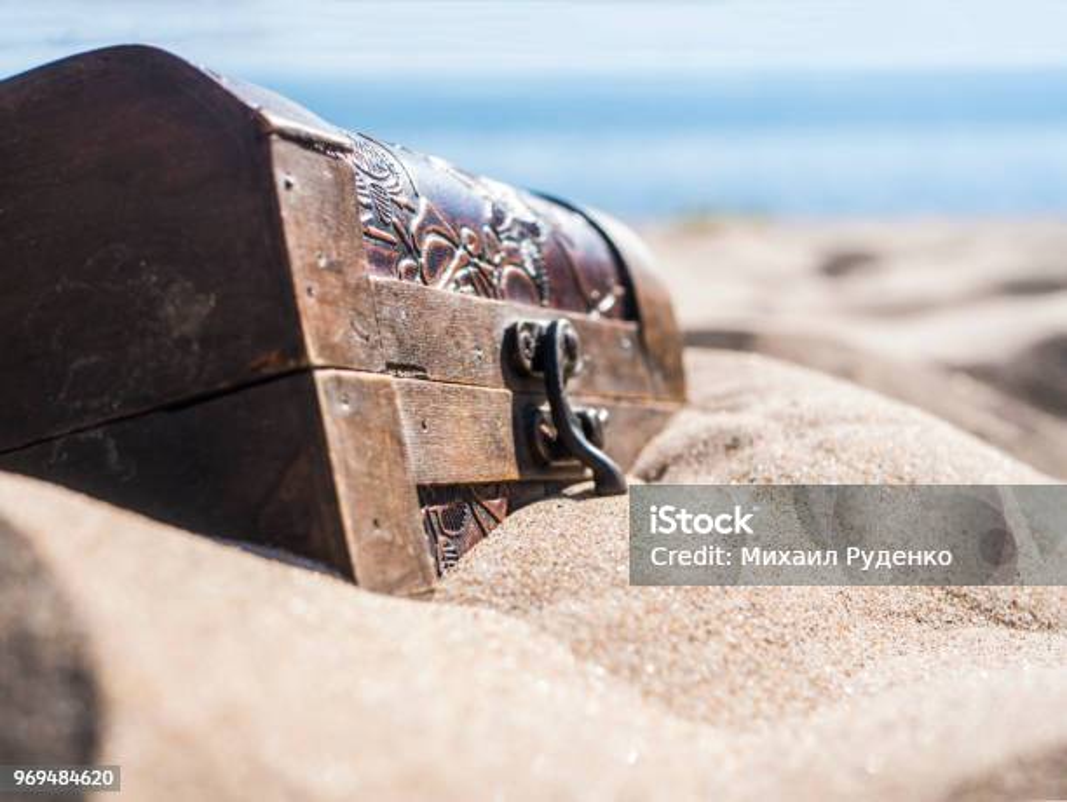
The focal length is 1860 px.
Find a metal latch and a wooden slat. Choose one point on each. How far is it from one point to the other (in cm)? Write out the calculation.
Metal latch: at (560, 415), depth ≈ 40.7 cm
Wooden slat: at (480, 342), depth ≈ 39.8 cm
Gap across the image ≈ 2.3 cm
Depth gap = 40.7 - 39.8 = 0.9 cm
Distance = √(gap across the image² + depth gap²) = √(2.3² + 0.9²) = 2.5 cm
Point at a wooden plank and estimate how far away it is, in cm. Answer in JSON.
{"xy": [492, 428], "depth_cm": 39.2}
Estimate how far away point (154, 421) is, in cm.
34.6
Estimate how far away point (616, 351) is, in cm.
46.9
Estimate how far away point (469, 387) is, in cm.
38.8
